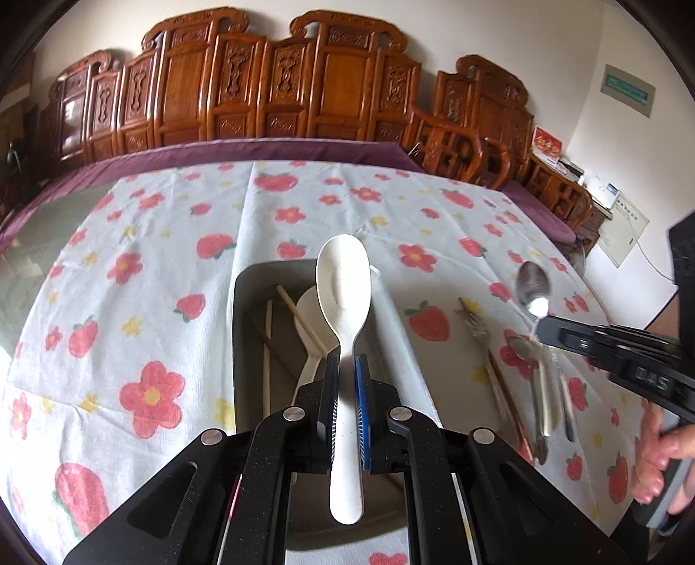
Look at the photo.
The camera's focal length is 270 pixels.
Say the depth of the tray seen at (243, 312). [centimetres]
21 cm
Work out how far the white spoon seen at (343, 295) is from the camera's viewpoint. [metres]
0.16 m
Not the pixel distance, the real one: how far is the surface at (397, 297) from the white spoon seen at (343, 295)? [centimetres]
15 cm
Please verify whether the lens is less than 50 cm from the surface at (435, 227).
Yes
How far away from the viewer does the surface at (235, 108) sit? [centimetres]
85 cm
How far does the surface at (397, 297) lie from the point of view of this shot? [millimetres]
293 mm
